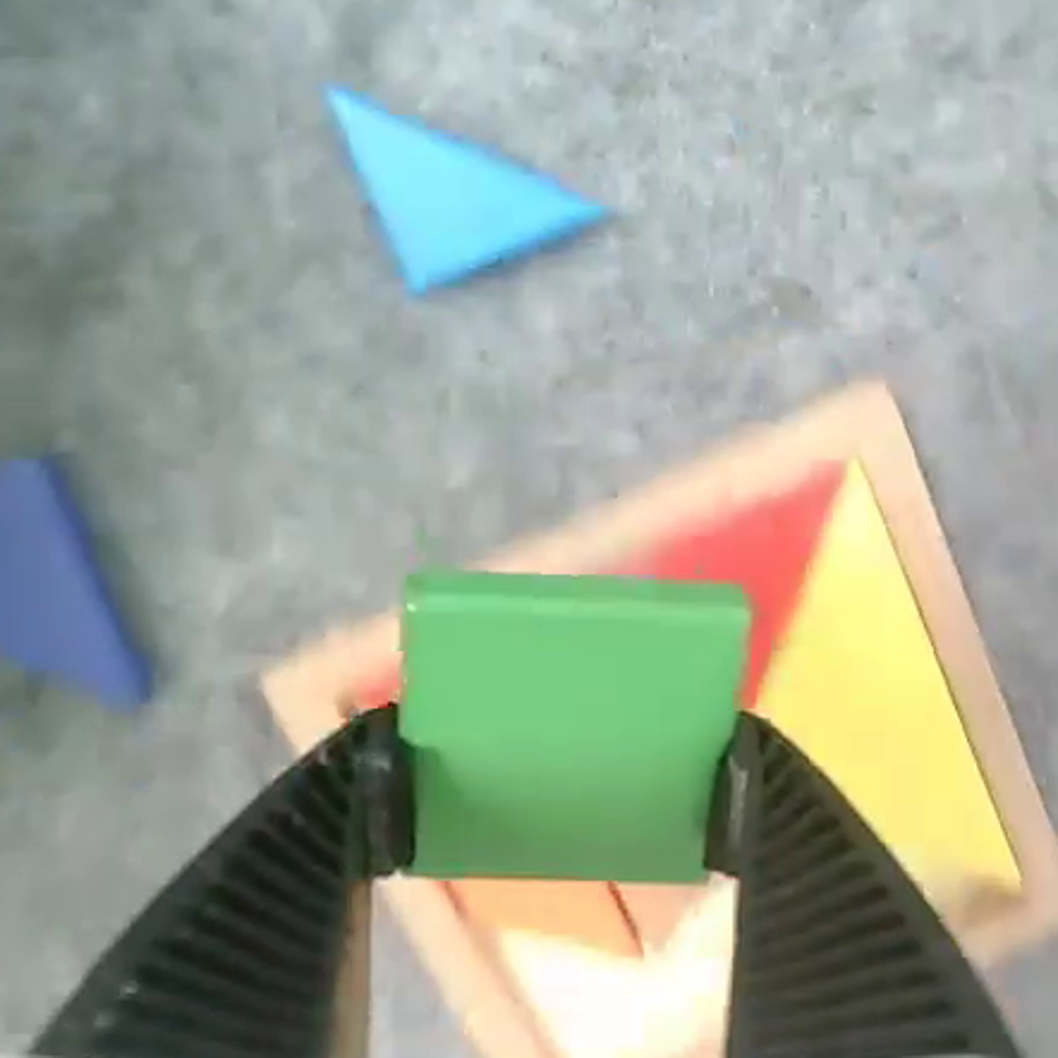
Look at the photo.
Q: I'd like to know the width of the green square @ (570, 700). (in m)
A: About 0.038 metres, judging by the image.
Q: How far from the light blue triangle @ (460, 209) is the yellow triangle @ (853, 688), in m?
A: Just about 0.112 metres.
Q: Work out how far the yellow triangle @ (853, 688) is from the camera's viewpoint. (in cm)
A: The yellow triangle @ (853, 688) sits about 20.5 centimetres away.
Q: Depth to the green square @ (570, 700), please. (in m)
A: The depth is 0.122 metres.
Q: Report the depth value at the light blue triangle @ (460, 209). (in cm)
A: Close to 17.9 centimetres.
